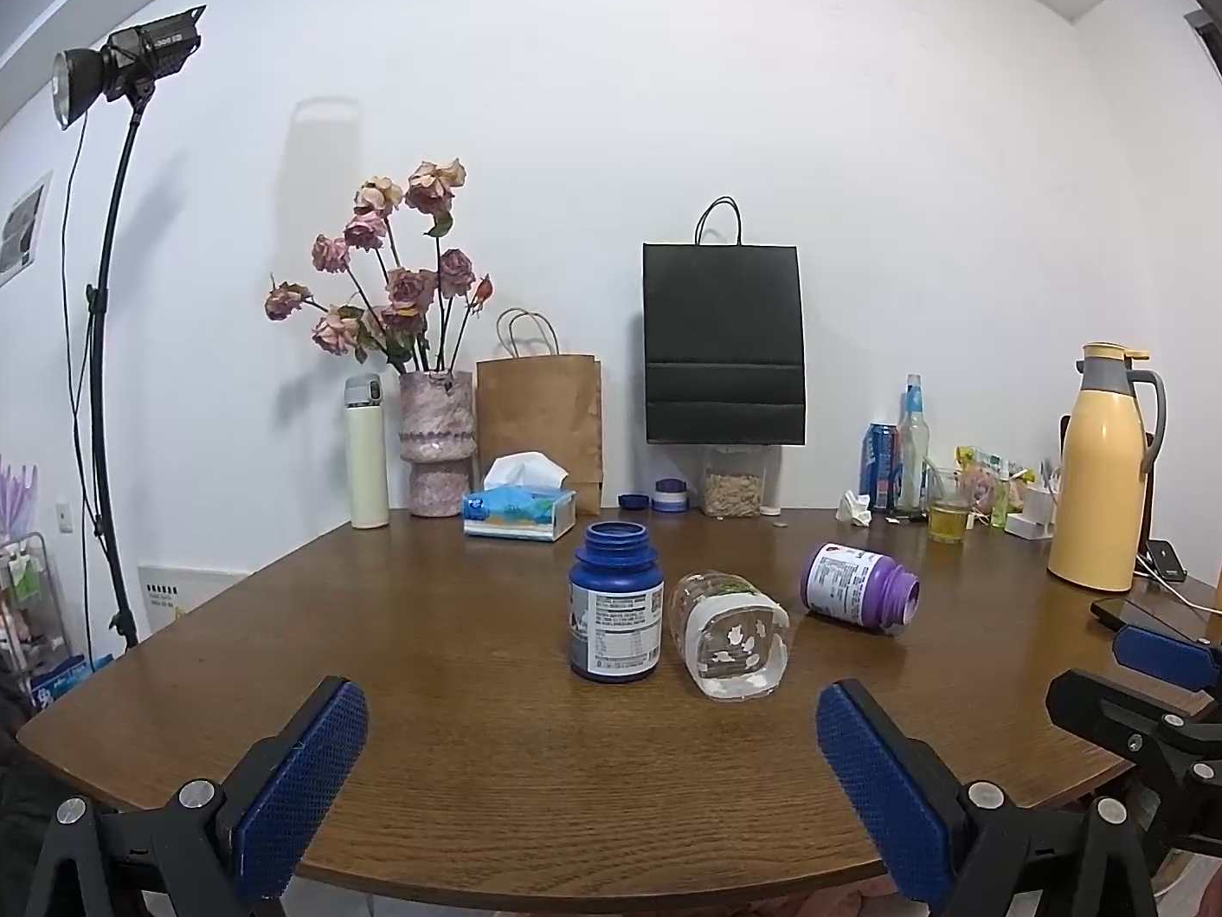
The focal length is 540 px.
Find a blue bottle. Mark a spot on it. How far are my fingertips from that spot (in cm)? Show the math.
Where the fingertips would meet: at (588, 663), depth ≈ 13.1 cm
Blue bottle: at (614, 606), depth ≈ 32.5 cm
Ahead = object depth − fingertip depth = 32.5 − 13.1 = 19.4 cm
Right of the fingertips ≈ 1.6 cm
Down from the fingertips ≈ 1.6 cm
Distance = √(ahead² + right² + down²) = √(19.4² + 1.6² + 1.6²) = 19.5 cm
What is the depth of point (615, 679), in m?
0.34
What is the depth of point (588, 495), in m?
0.87
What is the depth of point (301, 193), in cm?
80.7
